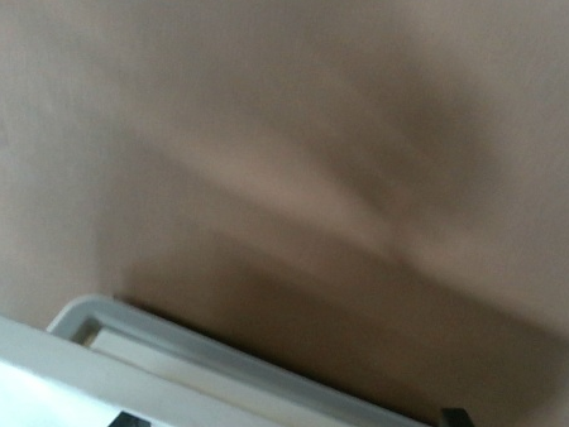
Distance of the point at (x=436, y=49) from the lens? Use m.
0.142 m

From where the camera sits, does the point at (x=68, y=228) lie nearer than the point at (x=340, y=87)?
No

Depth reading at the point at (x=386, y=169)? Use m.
0.173 m

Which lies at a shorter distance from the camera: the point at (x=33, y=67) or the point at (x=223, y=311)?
The point at (x=33, y=67)

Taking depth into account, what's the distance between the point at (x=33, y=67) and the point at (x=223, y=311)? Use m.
0.138 m

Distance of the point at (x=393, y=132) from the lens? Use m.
0.163 m

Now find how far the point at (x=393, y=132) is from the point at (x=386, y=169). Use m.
0.015 m

